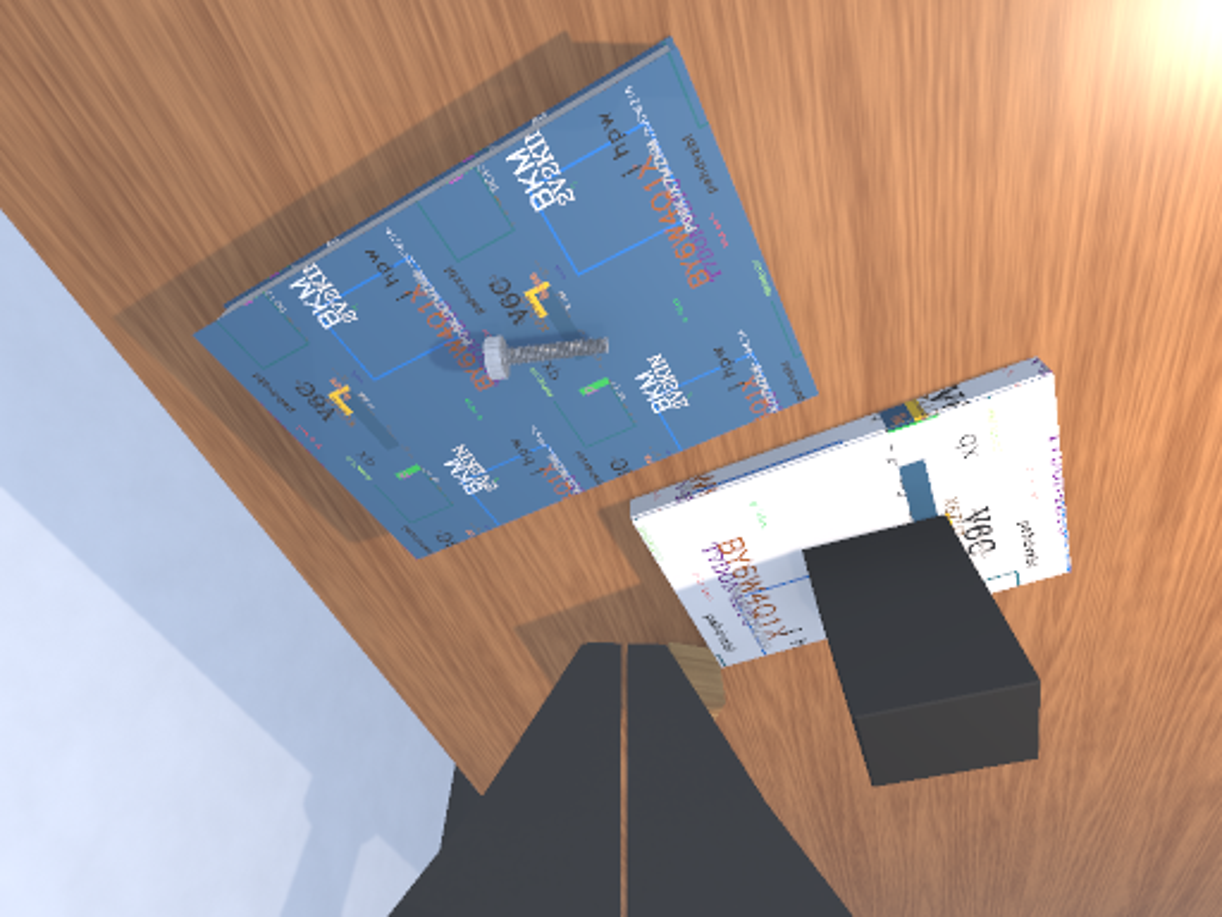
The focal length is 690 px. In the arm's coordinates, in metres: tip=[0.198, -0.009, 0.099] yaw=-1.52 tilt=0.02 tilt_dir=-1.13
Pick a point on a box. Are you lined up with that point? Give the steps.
Box: at (924, 655)
Going straight down, the gripper lands at: (615, 264)
Gap right in the image: about 0.117 m
Gap up in the image: about -0.126 m
Image right, in the arm's axes = (cos(yaw), sin(yaw)) = (cos(-1.52), sin(-1.52)) = (0.051, -0.999)
Image up, in the arm's axes = (-sin(yaw), cos(yaw)) = (0.999, 0.051)
Move = gap right * image right + gap up * image up = 0.117 * (0.051, -0.999) + (-0.126) * (0.999, 0.051) = (-0.120, -0.123) m
New position = tip + move = (0.198, -0.009) + (-0.120, -0.123) = (0.078, -0.132) m
Distance to move = sqrt((-0.120)^2 + (-0.123)^2) = 0.172 m
Lined up (within 0.02 m)? 0.172 >= 0.02, so no
